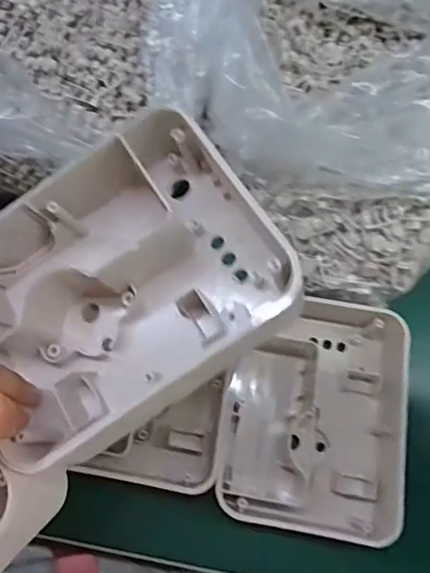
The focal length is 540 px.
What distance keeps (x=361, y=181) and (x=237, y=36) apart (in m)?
0.109

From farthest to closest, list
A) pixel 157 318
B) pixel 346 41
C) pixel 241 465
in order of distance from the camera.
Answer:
pixel 346 41
pixel 241 465
pixel 157 318

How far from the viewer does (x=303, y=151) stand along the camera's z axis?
0.310 meters

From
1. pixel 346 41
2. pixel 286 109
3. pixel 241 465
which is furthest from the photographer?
pixel 346 41

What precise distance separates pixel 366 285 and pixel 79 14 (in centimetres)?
26.2

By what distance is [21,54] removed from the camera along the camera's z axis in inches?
12.96

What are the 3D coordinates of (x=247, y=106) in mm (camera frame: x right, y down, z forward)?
(18, -102, 303)

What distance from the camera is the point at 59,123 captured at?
1.039 feet

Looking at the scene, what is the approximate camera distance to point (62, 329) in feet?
0.784

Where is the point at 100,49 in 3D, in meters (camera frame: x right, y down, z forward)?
(-0.070, -0.145, 0.319)

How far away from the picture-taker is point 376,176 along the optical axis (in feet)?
1.028

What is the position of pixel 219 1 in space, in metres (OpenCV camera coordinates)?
(0.003, -0.165, 0.306)

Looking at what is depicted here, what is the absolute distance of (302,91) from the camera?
36.3 centimetres

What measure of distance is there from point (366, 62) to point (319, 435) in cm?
25.0

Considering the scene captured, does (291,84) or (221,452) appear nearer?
(221,452)

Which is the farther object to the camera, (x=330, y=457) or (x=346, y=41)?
(x=346, y=41)

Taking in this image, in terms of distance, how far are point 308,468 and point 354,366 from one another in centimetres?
6.8

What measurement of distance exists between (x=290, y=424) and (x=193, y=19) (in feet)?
0.815

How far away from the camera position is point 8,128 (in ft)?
0.905

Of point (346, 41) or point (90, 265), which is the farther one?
point (346, 41)

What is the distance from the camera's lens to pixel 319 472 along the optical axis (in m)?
0.337

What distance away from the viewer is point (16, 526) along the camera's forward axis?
196mm

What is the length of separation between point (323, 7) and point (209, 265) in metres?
0.255
